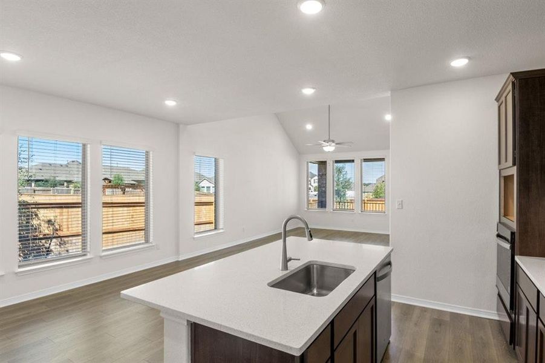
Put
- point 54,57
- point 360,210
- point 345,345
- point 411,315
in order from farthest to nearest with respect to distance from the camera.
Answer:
point 360,210, point 411,315, point 54,57, point 345,345

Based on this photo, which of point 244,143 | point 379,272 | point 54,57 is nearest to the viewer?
point 379,272

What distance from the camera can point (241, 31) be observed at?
7.39ft

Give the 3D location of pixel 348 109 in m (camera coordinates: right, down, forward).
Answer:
(1.95, -1.84, 7.63)

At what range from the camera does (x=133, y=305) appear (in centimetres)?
350

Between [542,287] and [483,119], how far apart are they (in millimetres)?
2119

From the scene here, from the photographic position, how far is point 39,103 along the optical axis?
378 cm

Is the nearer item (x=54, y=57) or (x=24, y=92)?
(x=54, y=57)

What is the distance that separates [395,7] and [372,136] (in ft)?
21.8

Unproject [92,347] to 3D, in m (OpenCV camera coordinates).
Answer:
(-1.58, 1.46, 2.61)

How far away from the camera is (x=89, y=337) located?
9.12ft

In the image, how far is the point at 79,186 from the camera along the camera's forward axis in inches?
169

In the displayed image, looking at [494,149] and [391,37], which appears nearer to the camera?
[391,37]

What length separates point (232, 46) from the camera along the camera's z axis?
2.51 metres

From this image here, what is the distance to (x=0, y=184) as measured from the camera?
3434 millimetres

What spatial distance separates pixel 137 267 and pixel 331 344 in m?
4.46

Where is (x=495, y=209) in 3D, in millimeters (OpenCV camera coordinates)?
(2369, 299, 3156)

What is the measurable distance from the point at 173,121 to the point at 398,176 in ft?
13.1

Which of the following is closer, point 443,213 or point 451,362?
point 451,362

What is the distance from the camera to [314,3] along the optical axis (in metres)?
1.88

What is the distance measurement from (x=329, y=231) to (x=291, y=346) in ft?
27.3

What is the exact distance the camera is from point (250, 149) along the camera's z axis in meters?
7.75

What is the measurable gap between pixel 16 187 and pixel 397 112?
473cm
